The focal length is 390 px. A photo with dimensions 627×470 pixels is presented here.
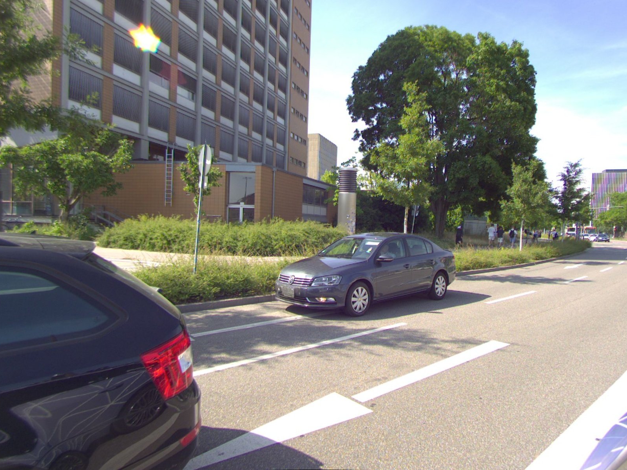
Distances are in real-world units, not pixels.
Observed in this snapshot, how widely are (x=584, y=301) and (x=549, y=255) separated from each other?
1549 cm

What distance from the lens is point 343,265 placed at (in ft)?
22.6

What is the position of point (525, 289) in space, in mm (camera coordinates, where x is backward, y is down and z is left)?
(-10458, 1404, -5718)

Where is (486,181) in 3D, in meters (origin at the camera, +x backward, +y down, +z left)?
(-34.13, -4.52, -15.29)

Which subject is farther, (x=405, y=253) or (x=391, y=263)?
(x=405, y=253)

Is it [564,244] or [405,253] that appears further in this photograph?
[564,244]

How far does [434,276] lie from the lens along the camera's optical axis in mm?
8395

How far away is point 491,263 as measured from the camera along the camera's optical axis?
53.6 feet

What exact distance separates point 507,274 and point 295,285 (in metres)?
10.2

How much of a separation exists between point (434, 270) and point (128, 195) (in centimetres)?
2455

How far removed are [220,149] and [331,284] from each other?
123ft

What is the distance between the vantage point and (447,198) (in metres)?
34.7

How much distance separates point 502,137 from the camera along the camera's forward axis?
35.1 meters

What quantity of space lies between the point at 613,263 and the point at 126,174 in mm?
29938

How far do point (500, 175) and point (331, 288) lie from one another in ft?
87.5

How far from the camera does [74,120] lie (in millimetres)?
6533

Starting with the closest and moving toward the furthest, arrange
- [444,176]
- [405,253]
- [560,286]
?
[405,253] < [560,286] < [444,176]

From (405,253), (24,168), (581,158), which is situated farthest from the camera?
(581,158)

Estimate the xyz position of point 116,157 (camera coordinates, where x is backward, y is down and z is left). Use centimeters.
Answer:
(-2292, -438, 1156)

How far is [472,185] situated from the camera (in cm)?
3077

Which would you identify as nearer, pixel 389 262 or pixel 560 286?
pixel 389 262

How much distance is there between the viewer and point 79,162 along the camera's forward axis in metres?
21.6

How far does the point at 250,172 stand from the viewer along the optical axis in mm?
25273
